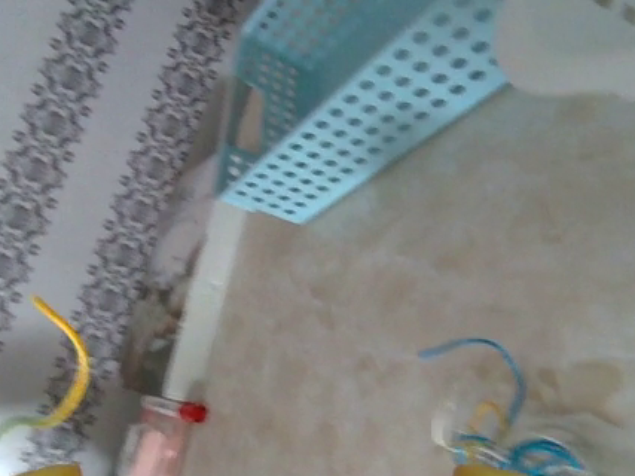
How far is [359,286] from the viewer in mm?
420

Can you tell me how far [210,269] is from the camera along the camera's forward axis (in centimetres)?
58.3

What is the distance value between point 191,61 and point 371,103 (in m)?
0.467

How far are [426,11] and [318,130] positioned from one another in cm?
10.8

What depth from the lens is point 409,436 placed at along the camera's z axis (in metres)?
0.330

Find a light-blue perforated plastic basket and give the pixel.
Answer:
(384, 43)

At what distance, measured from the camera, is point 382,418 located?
1.155ft

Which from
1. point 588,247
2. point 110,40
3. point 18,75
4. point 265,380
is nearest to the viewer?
point 588,247

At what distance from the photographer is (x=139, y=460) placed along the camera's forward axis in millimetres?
561

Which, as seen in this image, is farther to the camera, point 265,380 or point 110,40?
point 110,40

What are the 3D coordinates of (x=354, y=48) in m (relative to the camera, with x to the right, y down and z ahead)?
(0.033, -0.173, 0.550)

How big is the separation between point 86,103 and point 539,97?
54.5cm

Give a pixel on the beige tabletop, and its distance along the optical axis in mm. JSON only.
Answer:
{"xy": [384, 298], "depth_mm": 392}

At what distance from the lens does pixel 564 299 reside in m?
0.286

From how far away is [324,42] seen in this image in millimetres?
583

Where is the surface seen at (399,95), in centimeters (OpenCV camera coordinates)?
(5.0, -8.8, 37.5)

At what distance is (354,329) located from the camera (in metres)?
0.405

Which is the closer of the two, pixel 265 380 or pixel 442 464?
pixel 442 464

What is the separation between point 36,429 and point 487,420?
580 millimetres
